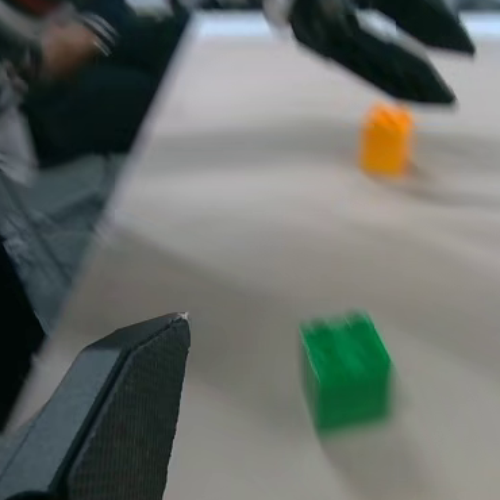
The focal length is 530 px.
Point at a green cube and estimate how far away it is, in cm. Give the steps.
Pixel: (345, 370)
Opposite edges: (334, 318), (360, 424)
Size in the image = √((360 − 334)² + (424 − 318)²) = 109 px
Physical size ≈ 4.6 cm
Depth = focal length × physical size / size in the image = 530 × 4.6 / 109 = 22.4 cm
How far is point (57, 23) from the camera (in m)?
0.334
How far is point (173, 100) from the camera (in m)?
0.505
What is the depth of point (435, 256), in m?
0.316
